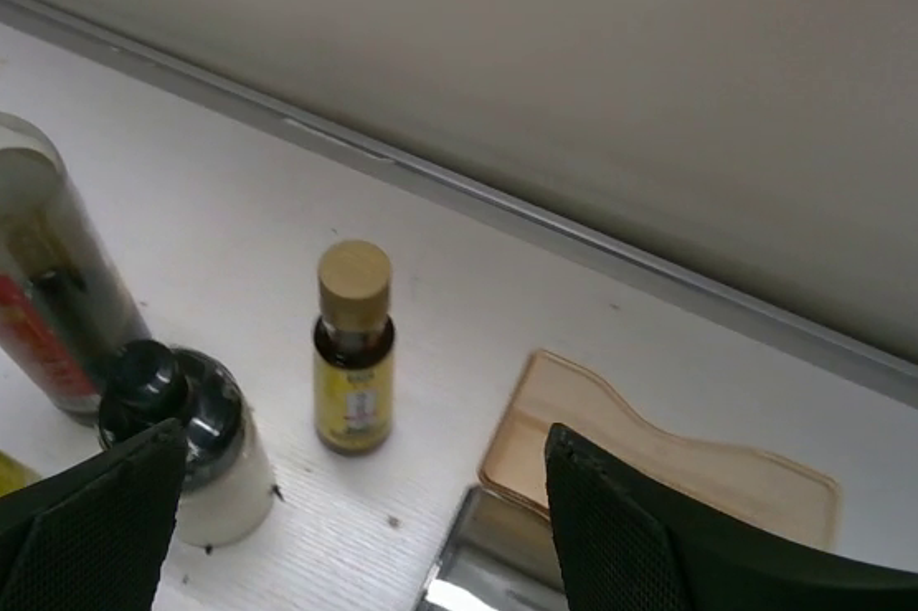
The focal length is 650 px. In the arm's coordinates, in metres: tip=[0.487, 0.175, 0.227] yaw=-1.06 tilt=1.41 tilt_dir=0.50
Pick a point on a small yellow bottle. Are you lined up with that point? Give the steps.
Small yellow bottle: at (354, 336)
Spot straight below the gripper: (354, 601)
Error right in the picture ≈ -0.004 m
Error up in the picture ≈ 0.080 m
Picture right, in the arm's axes = (cos(yaw), sin(yaw)) = (cos(-1.06), sin(-1.06)) = (0.489, -0.872)
Picture up, in the arm's axes = (-sin(yaw), cos(yaw)) = (0.872, 0.489)
Move = error right × picture right + error up × picture up = -0.004 × (0.489, -0.872) + 0.080 × (0.872, 0.489) = (0.068, 0.043) m
Goal = tip + move = (0.487, 0.175) + (0.068, 0.043) = (0.555, 0.218) m
Length of the move = √(0.068² + 0.043²) = 0.080 m
Lined up (within 0.02 m)? 0.080 ≥ 0.02, so no
